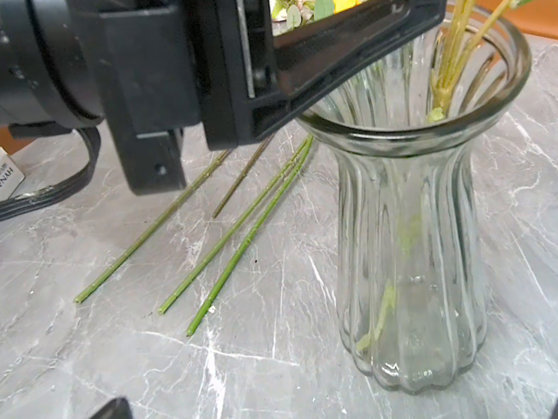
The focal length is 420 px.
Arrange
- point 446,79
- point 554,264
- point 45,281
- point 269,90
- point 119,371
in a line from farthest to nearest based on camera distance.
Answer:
point 45,281 > point 119,371 > point 554,264 > point 446,79 > point 269,90

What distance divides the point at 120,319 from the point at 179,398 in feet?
0.310

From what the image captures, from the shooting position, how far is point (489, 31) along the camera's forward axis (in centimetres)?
15.9

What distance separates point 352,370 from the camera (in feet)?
1.005

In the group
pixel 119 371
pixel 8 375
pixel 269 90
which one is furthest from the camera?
pixel 8 375

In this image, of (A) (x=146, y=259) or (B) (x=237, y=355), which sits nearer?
(B) (x=237, y=355)

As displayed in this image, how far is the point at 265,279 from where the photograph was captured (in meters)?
0.375

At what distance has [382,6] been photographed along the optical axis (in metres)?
0.145

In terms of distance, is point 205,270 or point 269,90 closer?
point 269,90

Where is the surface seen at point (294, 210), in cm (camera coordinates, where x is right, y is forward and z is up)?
(1.8, 41.9, 0.0)

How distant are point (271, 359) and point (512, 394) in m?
0.171

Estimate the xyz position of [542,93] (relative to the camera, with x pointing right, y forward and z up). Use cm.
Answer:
(30.5, 43.8, 12.5)

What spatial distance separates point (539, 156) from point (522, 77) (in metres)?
0.307

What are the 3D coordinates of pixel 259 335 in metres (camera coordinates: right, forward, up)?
(-0.012, 0.343, -0.091)

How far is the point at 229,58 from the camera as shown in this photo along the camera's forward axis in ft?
0.383

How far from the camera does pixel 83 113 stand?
13.3 centimetres

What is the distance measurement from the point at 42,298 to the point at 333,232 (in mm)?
270

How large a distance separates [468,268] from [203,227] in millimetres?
283

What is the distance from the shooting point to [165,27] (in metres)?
0.101

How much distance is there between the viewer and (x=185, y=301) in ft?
1.256

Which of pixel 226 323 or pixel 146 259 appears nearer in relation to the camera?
pixel 226 323

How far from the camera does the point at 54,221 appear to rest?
49.3 centimetres
